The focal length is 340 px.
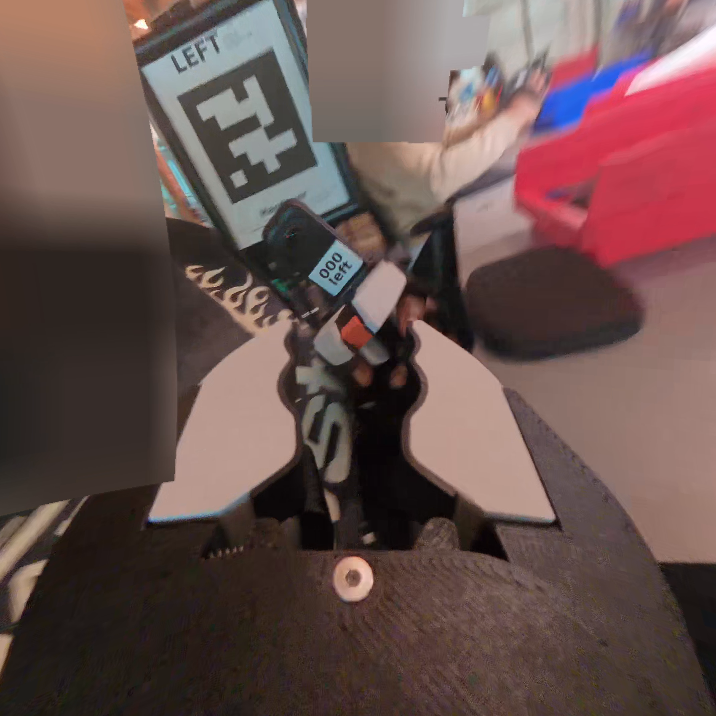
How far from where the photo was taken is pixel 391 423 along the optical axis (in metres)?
0.27

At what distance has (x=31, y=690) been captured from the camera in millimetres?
43

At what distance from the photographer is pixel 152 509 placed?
0.06 m

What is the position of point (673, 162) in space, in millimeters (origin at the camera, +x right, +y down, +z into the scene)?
(263, -164, 282)

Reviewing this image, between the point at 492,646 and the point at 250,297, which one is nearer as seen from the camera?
the point at 492,646

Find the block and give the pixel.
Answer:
[355,329]

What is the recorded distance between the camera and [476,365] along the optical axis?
10.2 cm

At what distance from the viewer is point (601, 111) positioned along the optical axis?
0.67 meters

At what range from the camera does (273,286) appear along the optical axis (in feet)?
1.23

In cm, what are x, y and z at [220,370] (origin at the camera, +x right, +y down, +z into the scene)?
(-4.0, 0.4, 9.7)

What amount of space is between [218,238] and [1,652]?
32.7 centimetres

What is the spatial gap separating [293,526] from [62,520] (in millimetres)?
121

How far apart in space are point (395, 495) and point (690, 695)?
18.7cm

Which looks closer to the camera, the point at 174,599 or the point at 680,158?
the point at 174,599

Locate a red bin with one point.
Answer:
(648, 186)

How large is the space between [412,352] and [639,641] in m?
0.08

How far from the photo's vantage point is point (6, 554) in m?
0.15

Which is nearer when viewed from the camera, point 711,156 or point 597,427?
point 597,427

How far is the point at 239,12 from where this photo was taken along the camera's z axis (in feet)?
1.38
